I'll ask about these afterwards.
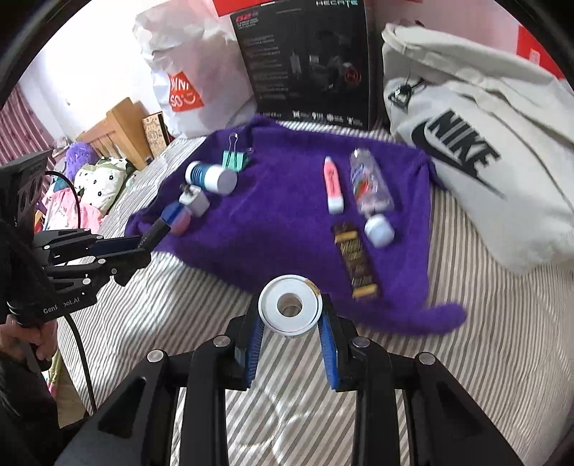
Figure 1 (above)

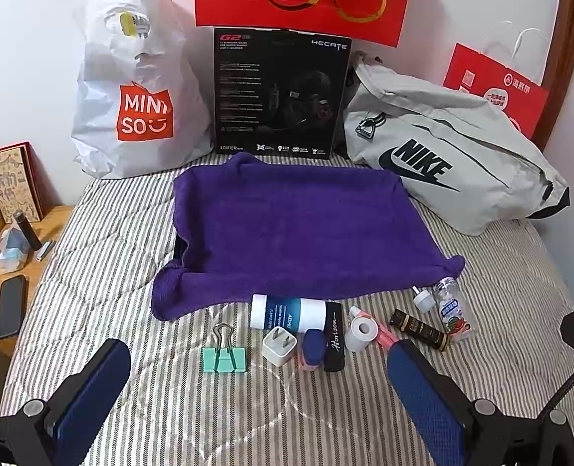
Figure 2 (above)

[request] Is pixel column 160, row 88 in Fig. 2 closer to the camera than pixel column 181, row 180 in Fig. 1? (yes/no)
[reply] No.
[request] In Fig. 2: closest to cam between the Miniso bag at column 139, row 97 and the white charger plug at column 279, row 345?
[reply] white charger plug
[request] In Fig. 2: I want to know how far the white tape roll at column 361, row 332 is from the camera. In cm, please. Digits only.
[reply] 30.3
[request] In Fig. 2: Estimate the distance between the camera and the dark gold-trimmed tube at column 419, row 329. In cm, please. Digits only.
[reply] 32.0
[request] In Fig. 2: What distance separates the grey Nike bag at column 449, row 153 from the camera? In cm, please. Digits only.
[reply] 42.5
